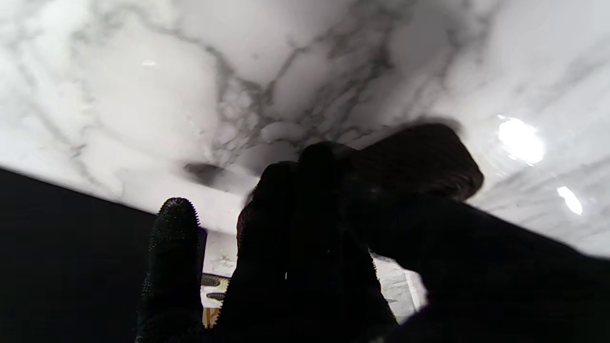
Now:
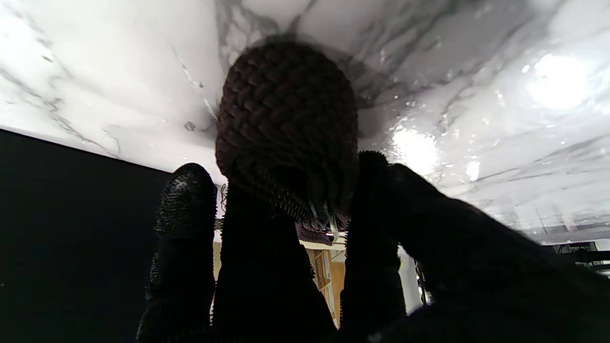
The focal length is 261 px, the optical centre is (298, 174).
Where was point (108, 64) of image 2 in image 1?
[132, 116]
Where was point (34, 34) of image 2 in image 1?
[81, 94]
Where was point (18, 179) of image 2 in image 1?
[30, 217]
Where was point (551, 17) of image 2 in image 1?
[443, 79]
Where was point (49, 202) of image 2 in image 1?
[53, 238]
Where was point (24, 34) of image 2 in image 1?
[75, 94]
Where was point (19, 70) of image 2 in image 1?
[60, 121]
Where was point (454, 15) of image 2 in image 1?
[377, 79]
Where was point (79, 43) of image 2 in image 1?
[114, 101]
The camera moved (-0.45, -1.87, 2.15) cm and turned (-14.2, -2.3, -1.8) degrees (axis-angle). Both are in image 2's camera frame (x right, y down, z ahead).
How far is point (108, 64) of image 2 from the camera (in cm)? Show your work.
Same point in image 1: (132, 116)
Lens distortion: small
Corrected for the turn = (132, 116) rotated by (14.2, 2.3, 1.8) degrees = (135, 39)
Disparity in x = 135 - 108 = 27 px
Pixels from centre = 135 - 298 = -163 px
Depth = (focal length * move right - pixels from centre * move ahead) / disparity = (261 * (-0.45) - (-163) * 2.15) / 27 = (-117.45 - (-350.45)) / 27 = 233 / 27 = 8.6 cm
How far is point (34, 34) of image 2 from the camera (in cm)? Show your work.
Same point in image 1: (81, 94)
Lens distortion: too large to triangulate
Depth ~ 7.2 cm
